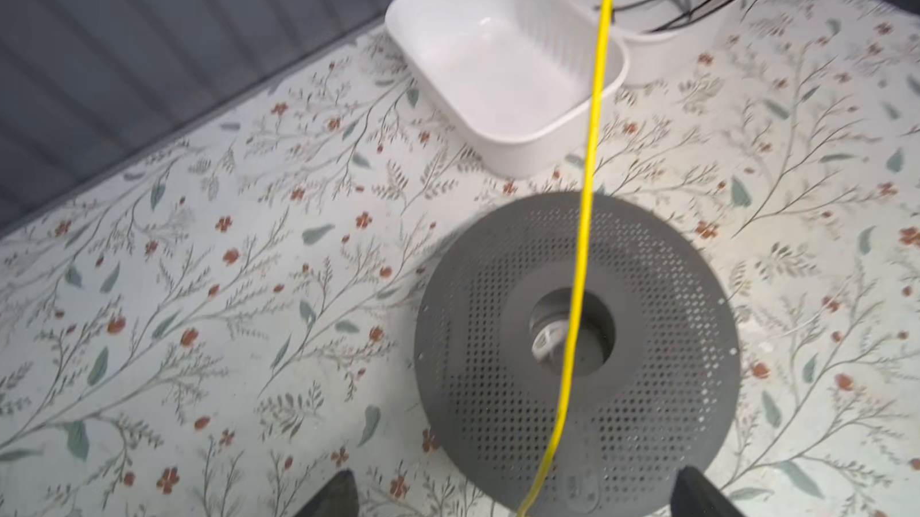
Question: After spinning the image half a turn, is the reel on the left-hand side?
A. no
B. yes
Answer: B.

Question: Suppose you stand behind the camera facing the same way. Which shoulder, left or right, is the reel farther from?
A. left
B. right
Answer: A.

